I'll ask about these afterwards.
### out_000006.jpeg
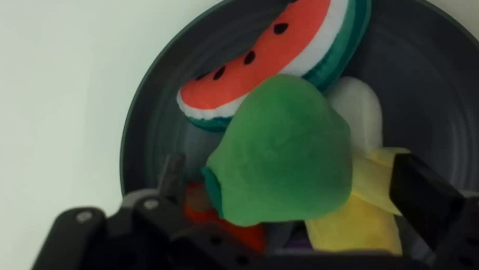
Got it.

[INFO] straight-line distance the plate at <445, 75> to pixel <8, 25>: 306 mm.
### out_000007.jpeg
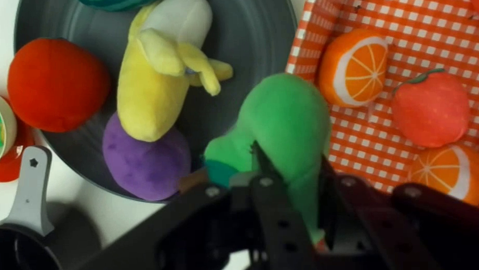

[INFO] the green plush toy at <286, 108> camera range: 154 mm.
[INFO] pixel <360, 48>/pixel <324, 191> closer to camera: Pixel <324, 191>.
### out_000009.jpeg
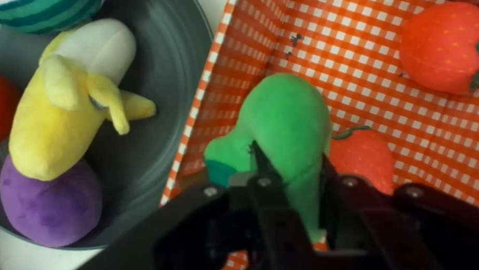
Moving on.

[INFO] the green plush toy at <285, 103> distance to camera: 155 mm.
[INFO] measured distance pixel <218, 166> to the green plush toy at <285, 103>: 43 mm.
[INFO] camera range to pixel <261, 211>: 106 mm.
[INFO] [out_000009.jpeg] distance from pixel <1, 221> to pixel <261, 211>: 289 mm.
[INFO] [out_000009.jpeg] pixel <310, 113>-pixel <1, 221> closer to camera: Pixel <310, 113>.
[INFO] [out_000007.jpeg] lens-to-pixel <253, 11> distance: 314 mm.
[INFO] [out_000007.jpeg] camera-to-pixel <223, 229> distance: 121 mm.
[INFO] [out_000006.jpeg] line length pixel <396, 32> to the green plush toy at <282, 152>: 138 mm.
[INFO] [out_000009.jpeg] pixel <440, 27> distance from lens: 231 mm.
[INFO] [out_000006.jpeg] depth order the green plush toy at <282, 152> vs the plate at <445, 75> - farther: The plate.
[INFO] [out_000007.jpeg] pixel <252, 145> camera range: 162 mm.
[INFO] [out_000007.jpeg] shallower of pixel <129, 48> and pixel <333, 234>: Pixel <333, 234>.
